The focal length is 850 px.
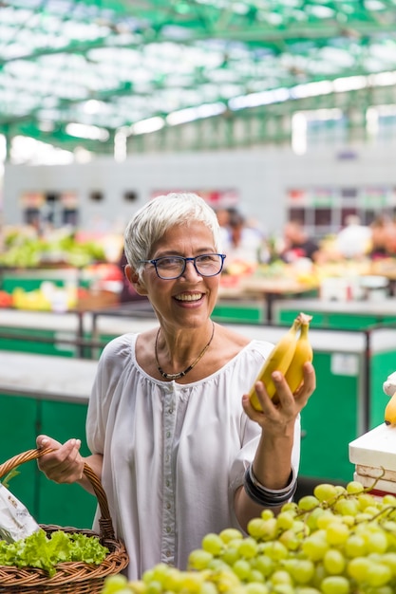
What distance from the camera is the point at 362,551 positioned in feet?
3.45

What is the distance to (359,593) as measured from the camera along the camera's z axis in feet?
3.40

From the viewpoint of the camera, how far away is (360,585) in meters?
1.04

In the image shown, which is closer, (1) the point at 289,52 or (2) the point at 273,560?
(2) the point at 273,560

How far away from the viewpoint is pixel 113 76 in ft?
86.1

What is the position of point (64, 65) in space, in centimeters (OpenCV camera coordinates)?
(-400, -690, 2522)

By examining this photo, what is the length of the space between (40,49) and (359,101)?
17.2m

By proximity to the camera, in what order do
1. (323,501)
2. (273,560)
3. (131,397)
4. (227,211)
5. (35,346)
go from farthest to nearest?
(227,211), (35,346), (131,397), (323,501), (273,560)

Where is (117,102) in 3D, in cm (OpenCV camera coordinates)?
(-307, -743, 3216)

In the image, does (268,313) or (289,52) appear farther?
(289,52)

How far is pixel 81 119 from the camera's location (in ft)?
117

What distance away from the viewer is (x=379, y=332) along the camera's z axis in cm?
609

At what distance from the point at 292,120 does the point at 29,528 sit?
3585cm

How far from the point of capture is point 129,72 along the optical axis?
26234 millimetres

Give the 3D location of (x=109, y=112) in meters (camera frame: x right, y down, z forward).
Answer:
(-3.77, -7.88, 36.06)

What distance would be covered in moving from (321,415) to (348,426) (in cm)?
20

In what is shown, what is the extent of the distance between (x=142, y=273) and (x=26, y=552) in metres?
0.66

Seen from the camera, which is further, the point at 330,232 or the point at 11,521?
the point at 330,232

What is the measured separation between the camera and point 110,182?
24828 mm

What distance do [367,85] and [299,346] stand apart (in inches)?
1286

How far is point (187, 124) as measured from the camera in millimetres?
39406

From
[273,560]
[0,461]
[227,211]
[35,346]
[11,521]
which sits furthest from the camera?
[227,211]

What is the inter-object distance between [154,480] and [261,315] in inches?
244
